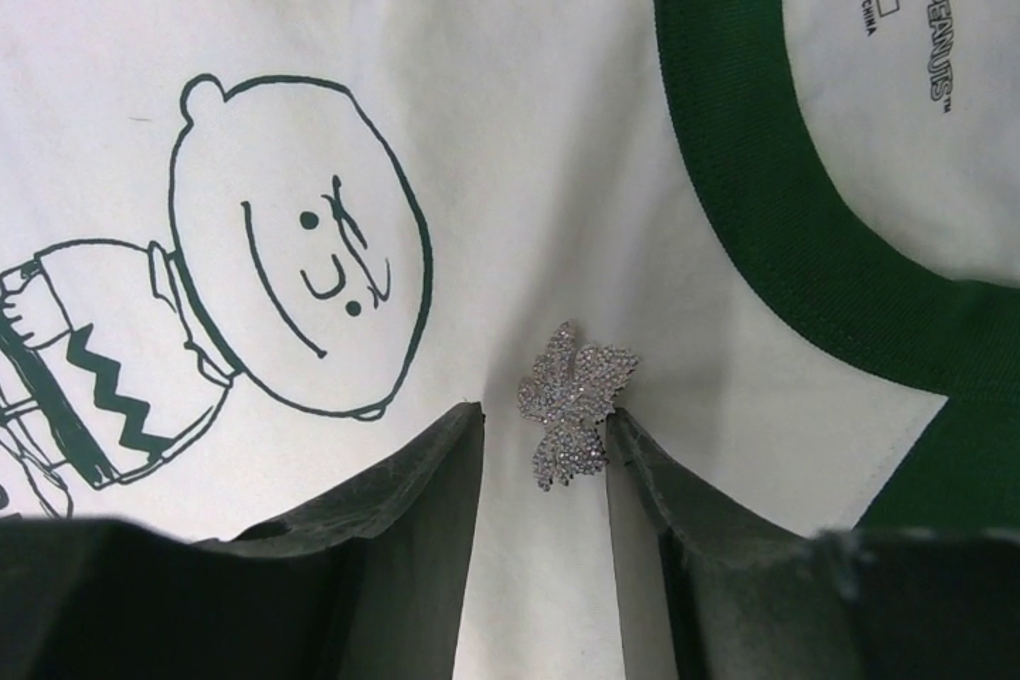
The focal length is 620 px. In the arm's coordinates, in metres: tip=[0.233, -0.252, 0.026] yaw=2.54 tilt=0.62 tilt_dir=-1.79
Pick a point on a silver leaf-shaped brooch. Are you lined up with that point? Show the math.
Silver leaf-shaped brooch: at (575, 404)
Spot straight below the gripper: (558, 394)
Gap right in the image: about 0.005 m
Gap up in the image: about -0.002 m
Image right, in the arm's axes = (cos(yaw), sin(yaw)) = (cos(2.54), sin(2.54)) = (-0.824, 0.566)
Image up, in the arm's axes = (-sin(yaw), cos(yaw)) = (-0.566, -0.824)
Move = gap right * image right + gap up * image up = 0.005 * (-0.824, 0.566) + (-0.002) * (-0.566, -0.824) = (-0.003, 0.004) m
Target = tip + move = (0.233, -0.252) + (-0.003, 0.004) = (0.230, -0.248) m
Length of the move = sqrt((-0.003)^2 + 0.004^2) = 0.005 m
Lined up (within 0.02 m)? 0.005 < 0.02, so yes
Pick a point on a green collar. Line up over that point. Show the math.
Green collar: at (815, 284)
Spot straight below the gripper: (558, 394)
Gap right in the image: about 0.061 m
Gap up in the image: about 0.033 m
Image right, in the arm's axes = (cos(yaw), sin(yaw)) = (cos(2.54), sin(2.54)) = (-0.824, 0.566)
Image up, in the arm's axes = (-sin(yaw), cos(yaw)) = (-0.566, -0.824)
Move = gap right * image right + gap up * image up = 0.061 * (-0.824, 0.566) + 0.033 * (-0.566, -0.824) = (-0.069, 0.007) m
Target = tip + move = (0.233, -0.252) + (-0.069, 0.007) = (0.164, -0.245) m
Length of the move = sqrt((-0.069)^2 + 0.007^2) = 0.069 m
Lined up before moving (within 0.02 m)? 0.069 >= 0.02, so no
